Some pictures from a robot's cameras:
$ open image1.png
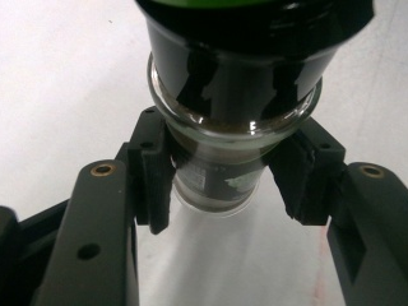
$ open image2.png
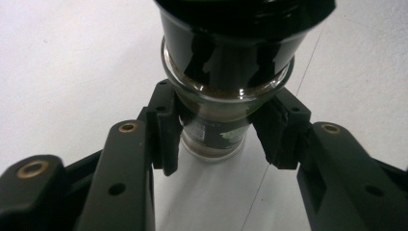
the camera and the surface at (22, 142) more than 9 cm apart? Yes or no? yes
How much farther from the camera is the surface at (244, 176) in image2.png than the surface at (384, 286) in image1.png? 8.0 cm
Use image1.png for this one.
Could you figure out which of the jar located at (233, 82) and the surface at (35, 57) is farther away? the surface at (35, 57)
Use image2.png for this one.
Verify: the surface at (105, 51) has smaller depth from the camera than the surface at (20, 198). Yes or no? no
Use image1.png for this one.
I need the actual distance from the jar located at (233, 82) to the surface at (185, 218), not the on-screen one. 12.1 cm
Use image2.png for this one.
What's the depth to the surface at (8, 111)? 14.0 cm
